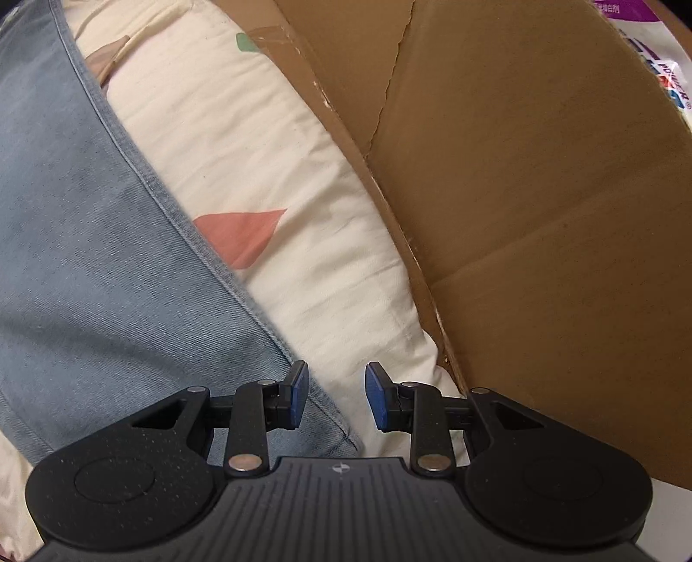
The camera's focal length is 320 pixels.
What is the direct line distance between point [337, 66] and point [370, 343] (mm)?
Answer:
221 mm
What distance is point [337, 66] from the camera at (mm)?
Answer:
216 mm
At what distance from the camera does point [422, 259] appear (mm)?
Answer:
212 mm
